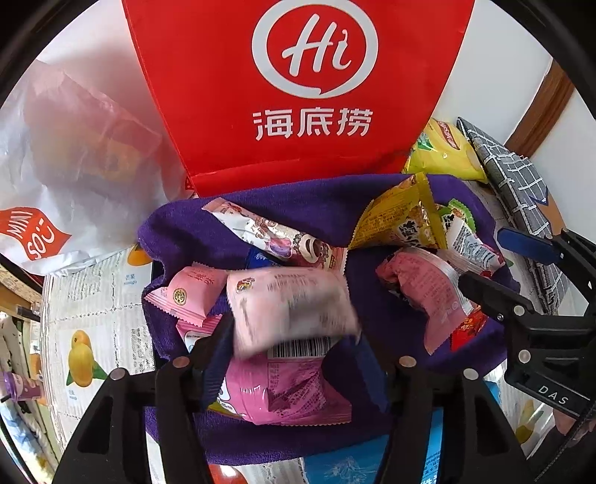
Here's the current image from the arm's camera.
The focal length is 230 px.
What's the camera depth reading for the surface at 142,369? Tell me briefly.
Roughly 15.3 cm from the viewpoint.
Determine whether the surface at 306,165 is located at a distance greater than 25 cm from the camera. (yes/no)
no
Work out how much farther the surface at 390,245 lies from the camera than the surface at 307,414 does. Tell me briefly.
8.9 cm.
